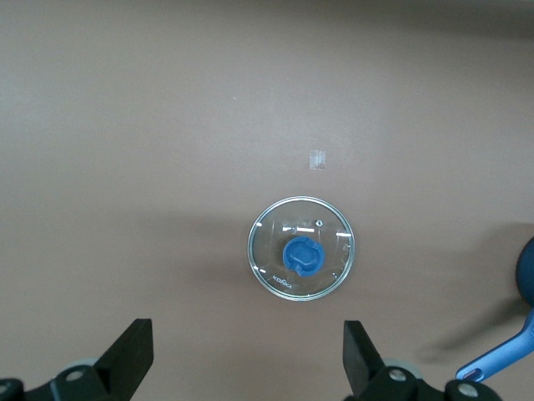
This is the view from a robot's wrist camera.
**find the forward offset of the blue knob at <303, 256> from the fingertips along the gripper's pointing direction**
305 millimeters forward.

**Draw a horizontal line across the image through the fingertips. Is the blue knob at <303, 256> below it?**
No.

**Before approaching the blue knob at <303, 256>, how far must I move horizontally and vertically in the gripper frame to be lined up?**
Move 59 millimeters to the right and 41 millimeters down.

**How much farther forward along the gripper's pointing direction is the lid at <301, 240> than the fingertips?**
309 millimeters or so.

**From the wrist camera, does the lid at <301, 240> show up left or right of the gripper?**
Confirmed: right.

